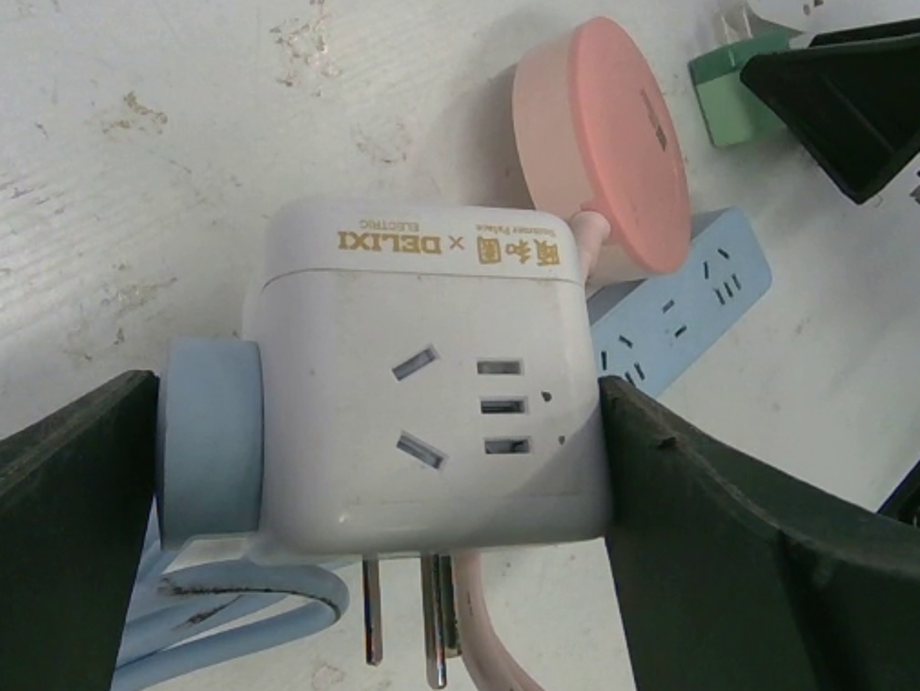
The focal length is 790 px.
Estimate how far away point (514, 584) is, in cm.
32.4
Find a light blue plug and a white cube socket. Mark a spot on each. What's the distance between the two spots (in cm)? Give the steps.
Light blue plug: pixel (210, 445), depth: about 11.8 cm
White cube socket: pixel (419, 381), depth: about 12.2 cm
Difference in the image plane: about 3.3 cm
Depth difference = 12.2 - 11.8 = 0.4 cm
Distance = sqrt(difference in the image plane^2 + depth difference^2) = sqrt(3.3^2 + 0.4^2) = 3.3 cm
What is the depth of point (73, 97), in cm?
25.5
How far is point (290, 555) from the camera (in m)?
0.116
